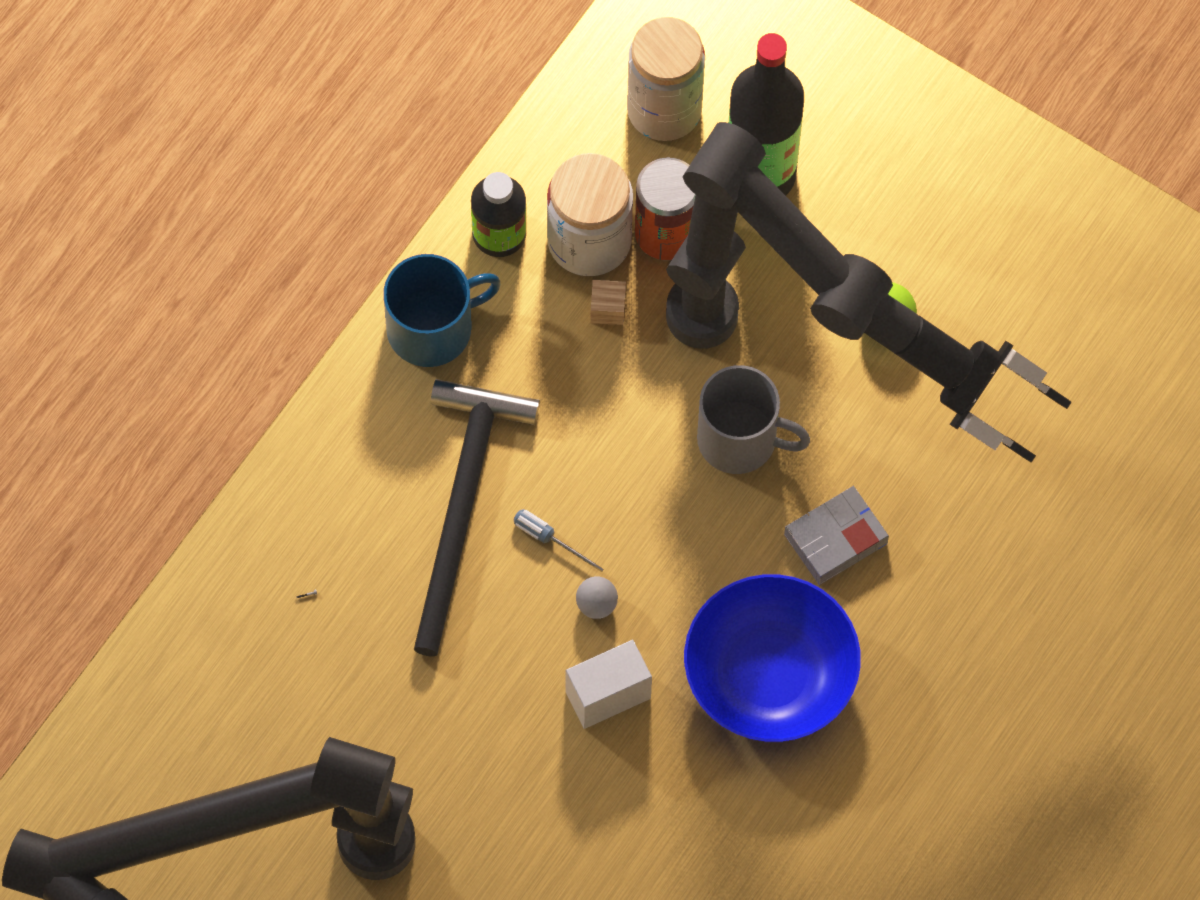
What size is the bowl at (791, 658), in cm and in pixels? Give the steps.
Physical span ≈ 17.7 cm
Edge pixels: (684, 658), (860, 658)
Span in pixels = 860 - 684 = 176 px
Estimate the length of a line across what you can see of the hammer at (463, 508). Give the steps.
Physical span ≈ 29.1 cm
Edge pixels: (434, 655), (487, 389)
Span in pixels = √((487 - 434)² + (655 - 389)²) = 271 px
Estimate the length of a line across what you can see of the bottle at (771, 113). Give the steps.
Physical span ≈ 7.4 cm
Edge pixels: (729, 109), (802, 116)
Span in pixels = √((802 - 729)² + (116 - 109)²) = 73 px
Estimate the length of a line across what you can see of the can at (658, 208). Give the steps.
Physical span ≈ 5.9 cm
Edge pixels: (635, 208), (692, 210)
Span in pixels = √((692 - 635)² + (210 - 208)²) = 57 px
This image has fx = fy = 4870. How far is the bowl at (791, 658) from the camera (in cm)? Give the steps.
Depth = focal length · physical span / span in pixels = 4870 · 17.7 / 176 = 489.8 cm
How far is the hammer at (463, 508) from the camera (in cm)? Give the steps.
Depth = focal length · physical span / span in pixels = 4870 · 29.1 / 271 = 522.9 cm
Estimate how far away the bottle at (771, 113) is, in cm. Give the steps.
Depth = focal length · physical span / span in pixels = 4870 · 7.4 / 73 = 493.7 cm
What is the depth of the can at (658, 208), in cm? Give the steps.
Depth = focal length · physical span / span in pixels = 4870 · 5.9 / 57 = 504.1 cm
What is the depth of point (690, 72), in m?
5.03
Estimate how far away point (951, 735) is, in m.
4.92
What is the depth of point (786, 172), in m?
5.08
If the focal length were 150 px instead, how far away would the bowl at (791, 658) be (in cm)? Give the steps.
Depth = focal length · physical span / span in pixels = 150 · 17.7 / 176 = 15.1 cm
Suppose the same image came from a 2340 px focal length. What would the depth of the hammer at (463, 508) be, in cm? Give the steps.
Depth = focal length · physical span / span in pixels = 2340 · 29.1 / 271 = 251.3 cm
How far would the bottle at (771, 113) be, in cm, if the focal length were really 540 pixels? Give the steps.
Depth = focal length · physical span / span in pixels = 540 · 7.4 / 73 = 54.7 cm
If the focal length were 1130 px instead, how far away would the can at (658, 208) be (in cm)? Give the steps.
Depth = focal length · physical span / span in pixels = 1130 · 5.9 / 57 = 117.0 cm
